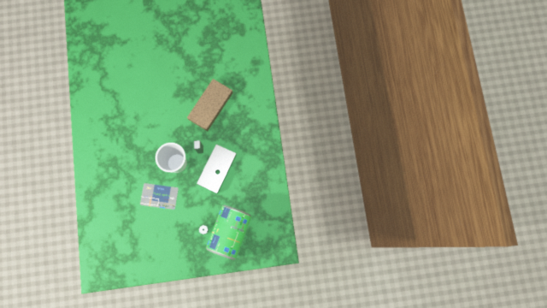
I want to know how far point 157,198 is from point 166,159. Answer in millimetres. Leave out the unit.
96
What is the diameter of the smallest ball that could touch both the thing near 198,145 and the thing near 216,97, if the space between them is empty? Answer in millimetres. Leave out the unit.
38
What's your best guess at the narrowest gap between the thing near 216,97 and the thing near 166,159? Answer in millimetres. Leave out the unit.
80
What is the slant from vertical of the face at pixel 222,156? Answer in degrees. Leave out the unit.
90
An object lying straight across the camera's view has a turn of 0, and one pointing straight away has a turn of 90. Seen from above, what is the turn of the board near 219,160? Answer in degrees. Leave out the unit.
65
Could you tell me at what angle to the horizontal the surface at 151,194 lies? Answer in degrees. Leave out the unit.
0
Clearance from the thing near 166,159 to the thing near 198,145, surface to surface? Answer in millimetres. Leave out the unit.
25
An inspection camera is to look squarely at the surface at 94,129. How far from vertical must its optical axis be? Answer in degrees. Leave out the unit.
0
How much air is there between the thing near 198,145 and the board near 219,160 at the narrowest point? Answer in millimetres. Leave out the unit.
22
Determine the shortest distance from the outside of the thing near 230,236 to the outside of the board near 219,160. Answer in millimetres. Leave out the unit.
39
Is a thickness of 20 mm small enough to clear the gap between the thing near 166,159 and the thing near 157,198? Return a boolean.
true
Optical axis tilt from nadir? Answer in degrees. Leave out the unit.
11
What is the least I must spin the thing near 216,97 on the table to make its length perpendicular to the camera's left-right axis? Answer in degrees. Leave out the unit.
32
